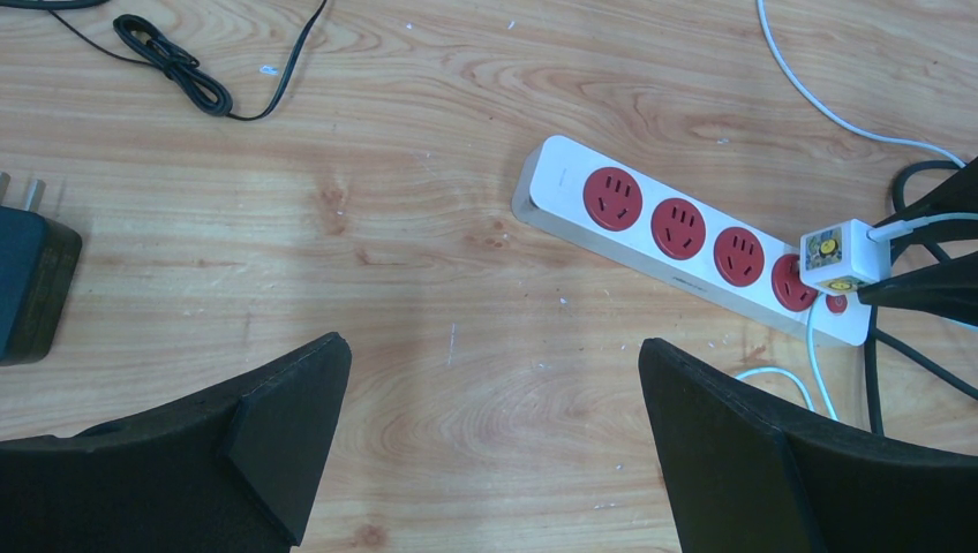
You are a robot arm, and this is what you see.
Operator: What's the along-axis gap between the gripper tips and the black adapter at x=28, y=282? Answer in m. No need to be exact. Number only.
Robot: 0.04
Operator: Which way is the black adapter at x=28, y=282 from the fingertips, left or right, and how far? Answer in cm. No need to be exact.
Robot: left 19
